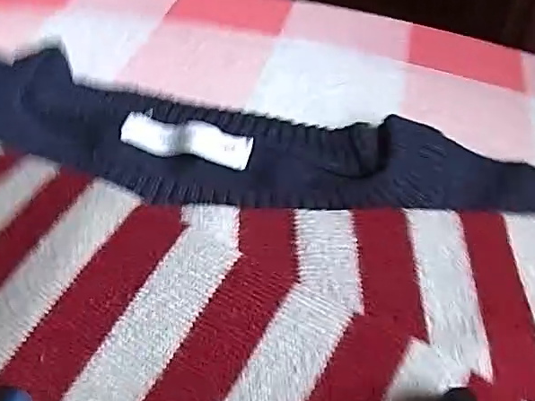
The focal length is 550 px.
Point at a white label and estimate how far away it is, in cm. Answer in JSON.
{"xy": [187, 141], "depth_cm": 18.0}
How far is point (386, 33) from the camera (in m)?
0.239
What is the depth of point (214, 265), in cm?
13.9
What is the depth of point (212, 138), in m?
0.182
